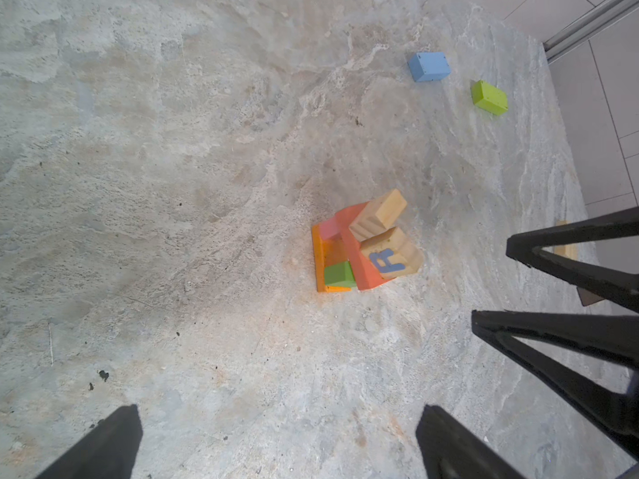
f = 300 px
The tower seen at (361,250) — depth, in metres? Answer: 0.228
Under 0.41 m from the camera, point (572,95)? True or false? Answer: false
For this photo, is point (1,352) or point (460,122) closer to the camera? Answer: point (1,352)
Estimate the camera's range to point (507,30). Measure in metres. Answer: 0.613
